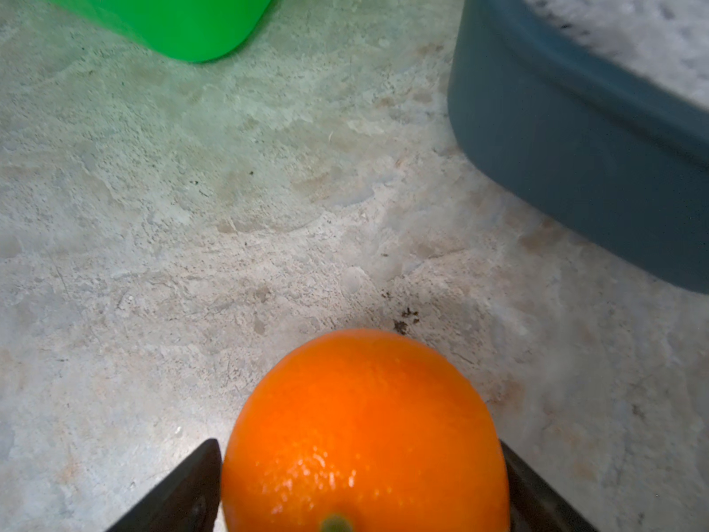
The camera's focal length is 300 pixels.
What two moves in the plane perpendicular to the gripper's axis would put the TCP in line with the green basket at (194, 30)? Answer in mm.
To line the gripper up with the green basket at (194, 30) in its own frame, it should move 72 millimeters to the left and 123 millimeters up.

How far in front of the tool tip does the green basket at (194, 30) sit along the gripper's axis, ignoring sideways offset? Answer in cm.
10.7 centimeters ahead.

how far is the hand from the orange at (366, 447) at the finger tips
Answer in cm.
The orange at (366, 447) is 3.8 centimeters away.

